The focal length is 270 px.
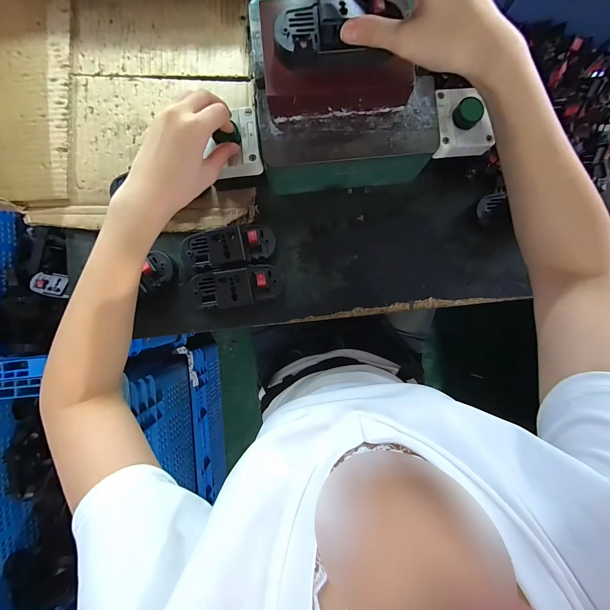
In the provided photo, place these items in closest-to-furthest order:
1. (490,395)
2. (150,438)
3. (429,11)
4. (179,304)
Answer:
1. (429,11)
2. (179,304)
3. (150,438)
4. (490,395)

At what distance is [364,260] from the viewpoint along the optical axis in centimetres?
35.7

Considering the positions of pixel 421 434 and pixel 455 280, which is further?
pixel 455 280

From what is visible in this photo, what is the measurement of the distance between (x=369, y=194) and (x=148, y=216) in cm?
26.1

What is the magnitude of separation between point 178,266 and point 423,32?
331 mm

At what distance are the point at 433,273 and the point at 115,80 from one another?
1.573ft

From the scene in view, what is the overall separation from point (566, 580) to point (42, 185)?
22.75 inches

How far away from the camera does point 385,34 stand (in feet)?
0.717

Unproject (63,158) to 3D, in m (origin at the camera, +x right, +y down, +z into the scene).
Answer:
(-0.300, -0.182, 0.340)

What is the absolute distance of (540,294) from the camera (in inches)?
10.80

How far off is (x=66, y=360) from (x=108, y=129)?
0.291 m

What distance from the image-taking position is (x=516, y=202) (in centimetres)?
25.9

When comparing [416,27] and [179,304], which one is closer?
[416,27]

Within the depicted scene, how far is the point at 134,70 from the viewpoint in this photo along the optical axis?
35.2 cm

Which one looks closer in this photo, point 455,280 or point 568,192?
point 568,192

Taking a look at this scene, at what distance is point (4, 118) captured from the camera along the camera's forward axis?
33.7 cm

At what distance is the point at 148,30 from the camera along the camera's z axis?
0.353 metres

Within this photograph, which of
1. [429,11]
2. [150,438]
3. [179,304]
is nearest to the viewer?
[429,11]

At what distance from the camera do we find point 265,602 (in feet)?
0.512

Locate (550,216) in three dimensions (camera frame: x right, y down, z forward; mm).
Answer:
(209, -76, 233)

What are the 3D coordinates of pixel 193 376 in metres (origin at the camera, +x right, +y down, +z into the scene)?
(-0.319, 0.204, 0.780)

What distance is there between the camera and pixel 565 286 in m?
0.244

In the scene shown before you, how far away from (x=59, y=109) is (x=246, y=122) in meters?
0.248
